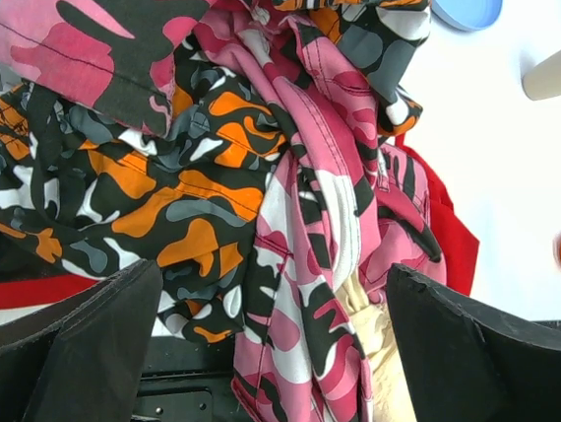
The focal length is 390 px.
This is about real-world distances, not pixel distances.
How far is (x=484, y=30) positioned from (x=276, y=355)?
0.669 meters

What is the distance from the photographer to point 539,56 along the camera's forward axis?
0.724m

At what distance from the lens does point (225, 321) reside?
0.893 ft

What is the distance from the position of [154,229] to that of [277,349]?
11.7 cm

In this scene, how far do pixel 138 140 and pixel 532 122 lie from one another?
0.699m

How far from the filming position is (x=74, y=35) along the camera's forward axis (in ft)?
0.706

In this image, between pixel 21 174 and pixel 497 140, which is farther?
pixel 497 140

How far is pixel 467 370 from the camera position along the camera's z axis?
0.086 metres

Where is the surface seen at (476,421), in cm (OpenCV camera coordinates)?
(4.3, 4.6, 8.2)

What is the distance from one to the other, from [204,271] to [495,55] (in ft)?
2.159

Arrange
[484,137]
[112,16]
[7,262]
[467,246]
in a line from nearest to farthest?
[112,16] < [7,262] < [467,246] < [484,137]

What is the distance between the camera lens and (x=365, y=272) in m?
0.326

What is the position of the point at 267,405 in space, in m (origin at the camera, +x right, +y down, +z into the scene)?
(-0.010, 0.151, 0.294)

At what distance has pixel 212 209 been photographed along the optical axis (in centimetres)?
25.1

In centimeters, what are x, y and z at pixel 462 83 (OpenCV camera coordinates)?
(28.6, -20.1, 61.0)

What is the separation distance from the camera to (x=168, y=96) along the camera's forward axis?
242 mm

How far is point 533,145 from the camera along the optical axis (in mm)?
667

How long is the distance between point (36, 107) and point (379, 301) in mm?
285

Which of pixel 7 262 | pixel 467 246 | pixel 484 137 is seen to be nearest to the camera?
pixel 7 262

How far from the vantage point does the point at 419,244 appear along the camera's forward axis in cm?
35.8

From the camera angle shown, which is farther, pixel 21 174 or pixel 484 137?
pixel 484 137

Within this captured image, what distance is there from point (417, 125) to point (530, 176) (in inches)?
10.12

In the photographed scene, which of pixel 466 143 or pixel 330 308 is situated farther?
pixel 466 143
